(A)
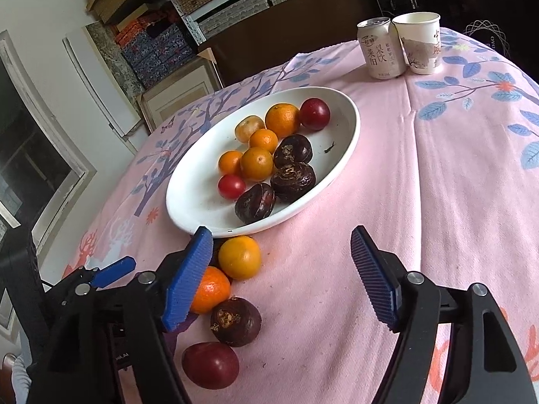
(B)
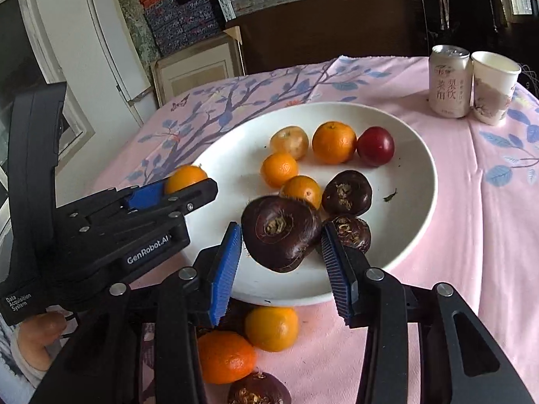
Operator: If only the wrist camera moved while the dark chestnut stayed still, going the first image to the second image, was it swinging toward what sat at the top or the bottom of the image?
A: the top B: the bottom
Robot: B
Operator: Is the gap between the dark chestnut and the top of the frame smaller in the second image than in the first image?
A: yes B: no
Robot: A
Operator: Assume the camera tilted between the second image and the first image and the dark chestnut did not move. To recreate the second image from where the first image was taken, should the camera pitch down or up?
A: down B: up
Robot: A
